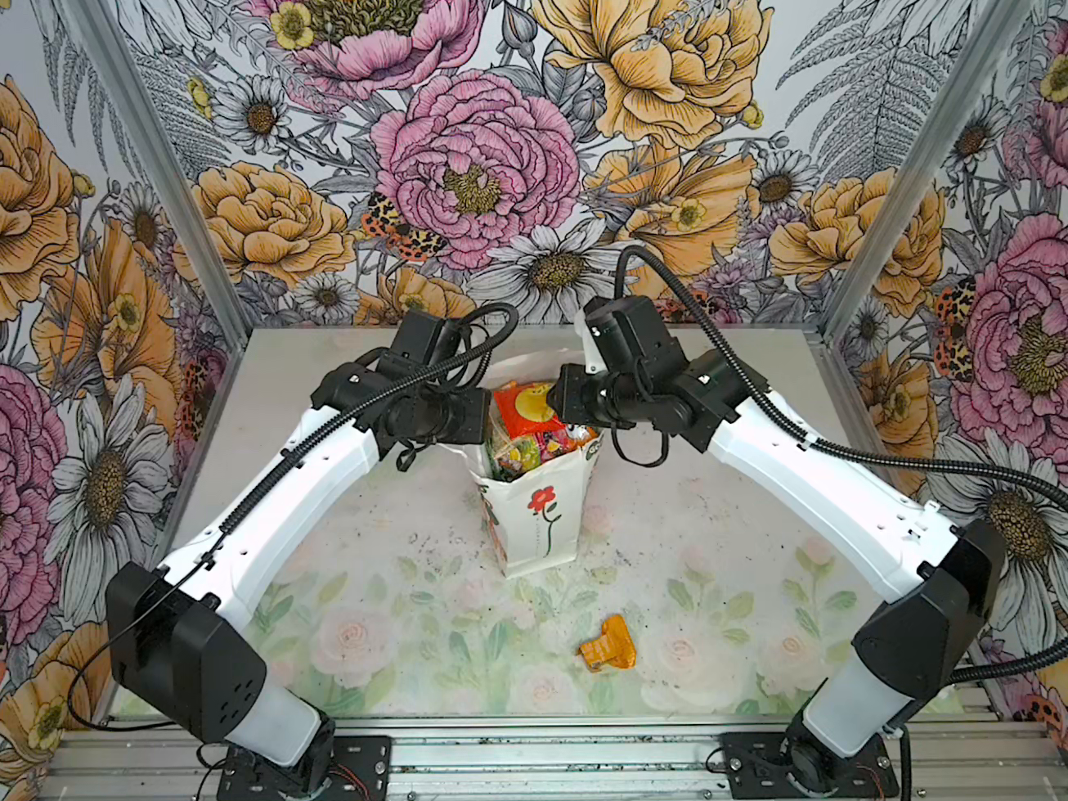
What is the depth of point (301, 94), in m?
0.910
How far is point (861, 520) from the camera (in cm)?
46.4
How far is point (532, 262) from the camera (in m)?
1.145
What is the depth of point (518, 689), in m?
0.817
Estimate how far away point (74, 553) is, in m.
0.794
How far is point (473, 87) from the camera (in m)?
0.907
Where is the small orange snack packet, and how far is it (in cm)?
(614, 648), 83.8 cm
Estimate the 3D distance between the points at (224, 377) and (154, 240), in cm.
31.3
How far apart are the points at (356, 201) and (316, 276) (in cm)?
19.2
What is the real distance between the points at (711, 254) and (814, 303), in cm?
26.8
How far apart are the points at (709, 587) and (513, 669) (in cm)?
30.9
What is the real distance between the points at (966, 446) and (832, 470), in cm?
61.4
